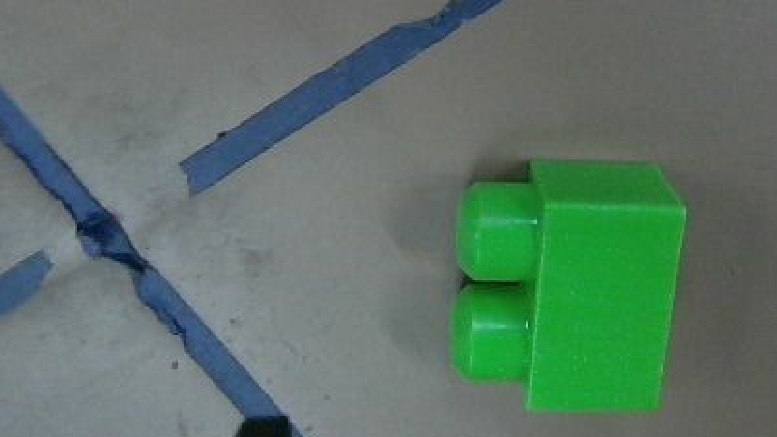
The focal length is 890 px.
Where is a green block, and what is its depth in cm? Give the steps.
Pixel: (571, 252)
Opposite edges: (561, 408), (575, 163)
Size in the image = sqrt((575 - 561)**2 + (408 - 163)**2) = 245 px
Real size ~ 6.7 cm
Depth = focal length * real size / size in the image = 890 * 6.7 / 245 = 24.3 cm
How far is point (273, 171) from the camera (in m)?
0.249
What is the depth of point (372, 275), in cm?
26.3
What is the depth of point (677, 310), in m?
0.277
